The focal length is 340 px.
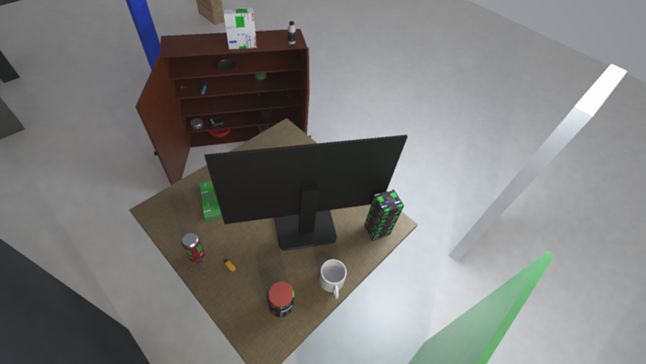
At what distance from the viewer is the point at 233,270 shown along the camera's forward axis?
1190 millimetres

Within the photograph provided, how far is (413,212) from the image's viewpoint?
2.43 m

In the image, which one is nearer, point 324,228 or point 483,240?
point 324,228

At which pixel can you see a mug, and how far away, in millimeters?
[333,275], 1206 millimeters

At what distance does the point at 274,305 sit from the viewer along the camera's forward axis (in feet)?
3.38

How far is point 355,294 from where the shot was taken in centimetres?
204.8

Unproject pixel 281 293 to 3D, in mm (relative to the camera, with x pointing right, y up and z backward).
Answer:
(-126, -339, -1048)

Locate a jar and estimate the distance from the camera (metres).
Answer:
(280, 299), 1.037 metres

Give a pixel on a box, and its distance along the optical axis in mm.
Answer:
(383, 214), 1153 mm

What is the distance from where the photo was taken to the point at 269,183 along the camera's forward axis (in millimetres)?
1047

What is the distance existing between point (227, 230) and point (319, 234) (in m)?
0.34

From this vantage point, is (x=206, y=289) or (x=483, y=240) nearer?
(x=206, y=289)

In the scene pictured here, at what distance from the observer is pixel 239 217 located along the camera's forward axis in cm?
116.3

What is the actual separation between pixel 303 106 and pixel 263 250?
1.56m

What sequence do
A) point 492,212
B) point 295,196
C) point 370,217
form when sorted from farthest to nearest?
1. point 492,212
2. point 370,217
3. point 295,196

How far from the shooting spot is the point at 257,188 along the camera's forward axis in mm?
1055

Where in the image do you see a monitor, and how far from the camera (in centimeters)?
(300, 183), 108.0 centimeters

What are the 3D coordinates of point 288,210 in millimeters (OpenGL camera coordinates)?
(-121, -98, -1189)

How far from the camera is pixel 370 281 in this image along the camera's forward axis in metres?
2.10

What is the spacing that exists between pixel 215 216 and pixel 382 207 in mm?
624

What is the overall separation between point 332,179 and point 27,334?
0.84 meters
